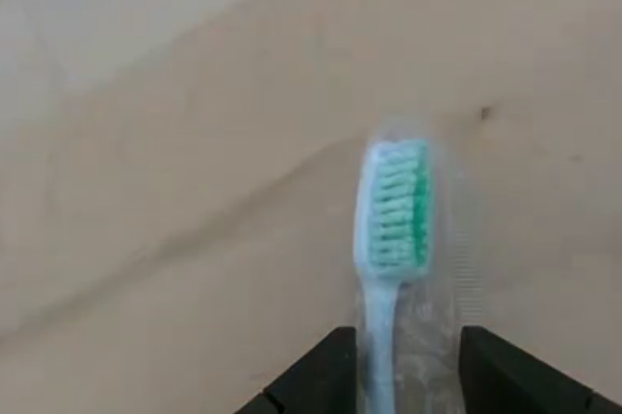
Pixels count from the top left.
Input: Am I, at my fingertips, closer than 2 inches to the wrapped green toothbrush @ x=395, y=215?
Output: yes
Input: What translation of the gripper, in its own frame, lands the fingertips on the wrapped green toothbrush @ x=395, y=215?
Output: 0.1 inches left, 1.0 inches up, 0.2 inches forward
